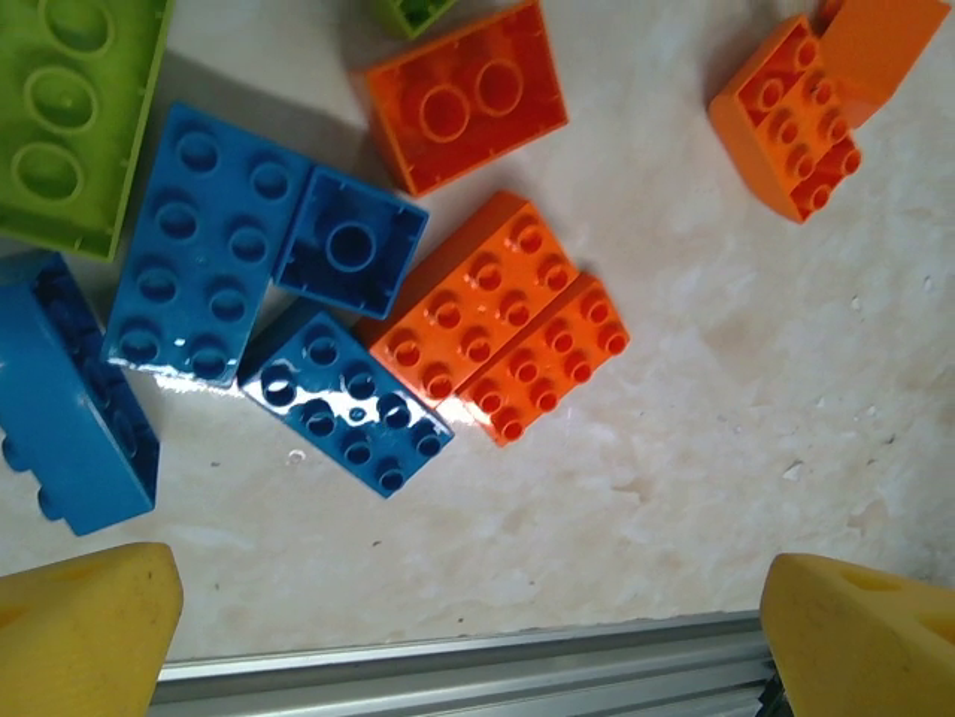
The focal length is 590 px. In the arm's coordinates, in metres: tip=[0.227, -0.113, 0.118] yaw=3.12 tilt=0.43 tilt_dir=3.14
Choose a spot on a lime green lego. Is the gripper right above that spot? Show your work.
Lime green lego: pixel (78, 59)
Where the gripper would land: (342, 363)
Gap right in the image: about -0.047 m
Gap up in the image: about 0.076 m
Image right, in the arm's axes = (cos(yaw), sin(yaw)) = (cos(3.12), sin(3.12)) = (-1.000, 0.022)
Image up, in the arm's axes = (-sin(yaw), cos(yaw)) = (-0.022, -1.000)
Move = gap right * image right + gap up * image up = -0.047 * (-1.000, 0.022) + 0.076 * (-0.022, -1.000) = (0.045, -0.077) m
Goal = tip + move = (0.227, -0.113) + (0.045, -0.077) = (0.272, -0.190) m
Distance to move = sqrt(0.045^2 + (-0.077)^2) = 0.089 m
Lined up (within 0.02 m)? 0.089 >= 0.02, so no
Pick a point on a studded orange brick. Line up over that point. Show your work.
Studded orange brick: pixel (555, 354)
Where the gripper would land: (342, 363)
Gap right in the image: about 0.076 m
Gap up in the image: about -0.015 m
Image right, in the arm's axes = (cos(yaw), sin(yaw)) = (cos(3.12), sin(3.12)) = (-1.000, 0.022)
Image up, in the arm's axes = (-sin(yaw), cos(yaw)) = (-0.022, -1.000)
Move = gap right * image right + gap up * image up = 0.076 * (-1.000, 0.022) + (-0.015) * (-0.022, -1.000) = (-0.076, 0.017) m
Goal = tip + move = (0.227, -0.113) + (-0.076, 0.017) = (0.151, -0.096) m
Distance to move = sqrt((-0.076)^2 + 0.017^2) = 0.078 m
Lined up to begin with (within 0.02 m)? 0.078 >= 0.02, so no
